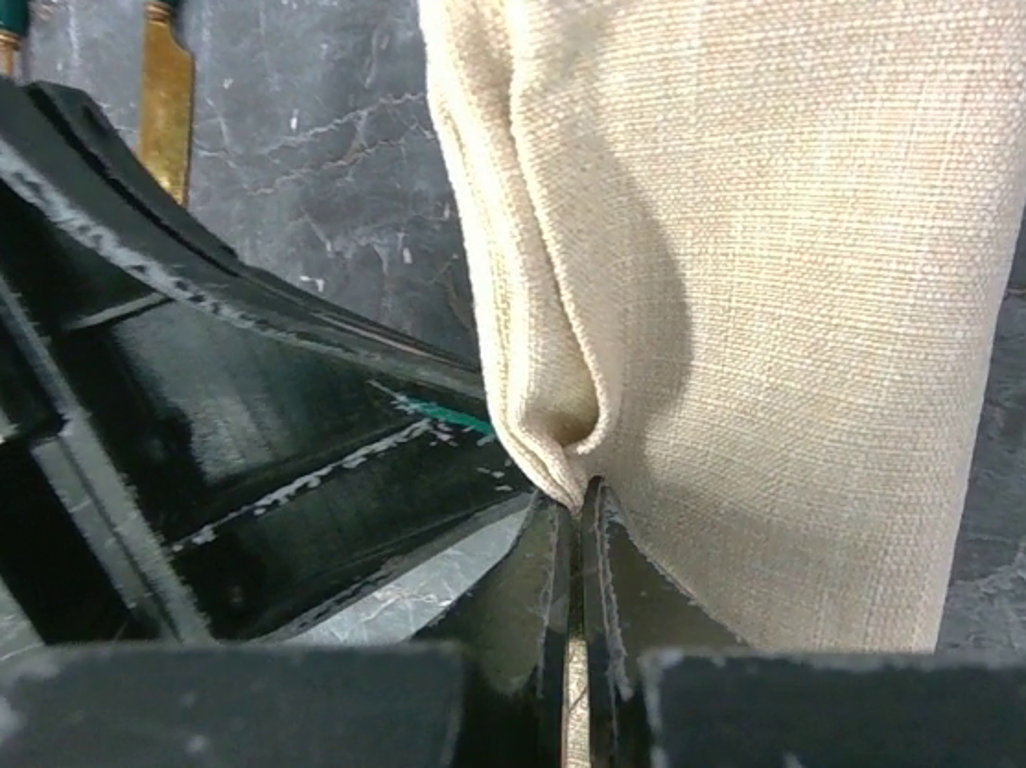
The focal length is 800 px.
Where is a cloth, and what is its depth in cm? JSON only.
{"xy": [741, 135], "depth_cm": 12.7}
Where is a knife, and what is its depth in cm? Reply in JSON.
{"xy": [166, 61], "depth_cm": 22.9}
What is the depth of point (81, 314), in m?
0.124
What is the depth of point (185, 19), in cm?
22.8
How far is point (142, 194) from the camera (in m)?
0.141
